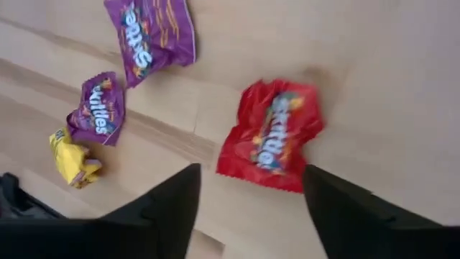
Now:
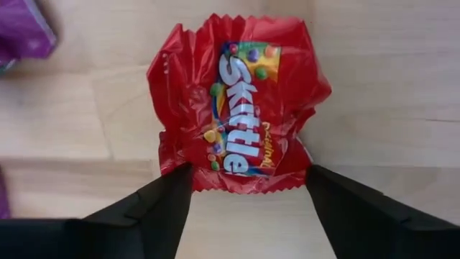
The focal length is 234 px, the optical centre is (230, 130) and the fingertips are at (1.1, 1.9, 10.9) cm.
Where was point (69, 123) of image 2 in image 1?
[180, 105]
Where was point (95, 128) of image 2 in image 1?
[193, 112]
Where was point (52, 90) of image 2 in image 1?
[180, 85]
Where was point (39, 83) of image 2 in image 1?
[174, 79]
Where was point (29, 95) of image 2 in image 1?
[166, 83]
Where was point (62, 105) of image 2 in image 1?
[181, 94]
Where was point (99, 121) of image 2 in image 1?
[197, 109]
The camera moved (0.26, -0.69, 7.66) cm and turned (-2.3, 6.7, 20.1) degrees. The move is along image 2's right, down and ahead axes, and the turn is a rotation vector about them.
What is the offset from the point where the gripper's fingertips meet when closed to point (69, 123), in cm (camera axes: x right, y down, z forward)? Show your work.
In image 1: (180, 105)
Lens distortion: small
With the camera's turn undone = (180, 105) rotated by (2.3, -6.7, -20.1) degrees = (143, 119)
Parallax in x = 143 - 69 = 74 px
Pixels from centre = 143 - 230 = -87 px
Depth = (focal length * move right - pixels from centre * move ahead) / parallax = (234 * 0.26 - (-87) * 7.66) / 74 = (60.84 - (-666.42)) / 74 = 727.26 / 74 = 9.8 cm
Right of the camera = (x - centre x) * depth / focal length = (69 - 230) * 9.8 / 234 = -6.7 cm
Down from the camera = (y - centre y) * depth / focal length = (123 - 130) * 9.8 / 234 = -0.3 cm
From the fingertips = (right, down, depth) - fingertips = (-6.7, -0.3, 9.8) - (1.1, 1.9, 10.9) = (-7.8, -2.2, -1.1) cm
Is that point where the fingertips would close? no
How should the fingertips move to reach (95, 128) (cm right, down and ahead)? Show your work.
In image 1: (193, 112)
Lens distortion: small
With the camera's turn undone = (193, 112) rotated by (2.3, -6.7, -20.1) degrees = (159, 121)
Parallax in x = 159 - 95 = 64 px
Pixels from centre = 159 - 230 = -71 px
Depth = (focal length * move right - pixels from centre * move ahead) / parallax = (234 * 0.26 - (-71) * 7.66) / 64 = (60.84 - (-543.86)) / 64 = 604.7 / 64 = 9.4 cm
Right of the camera = (x - centre x) * depth / focal length = (95 - 230) * 9.4 / 234 = -5.4 cm
Down from the camera = (y - centre y) * depth / focal length = (128 - 130) * 9.4 / 234 = -0.1 cm
From the fingertips = (right, down, depth) - fingertips = (-5.4, -0.1, 9.4) - (1.1, 1.9, 10.9) = (-6.5, -2.0, -1.5) cm
Is that point where the fingertips would close? no
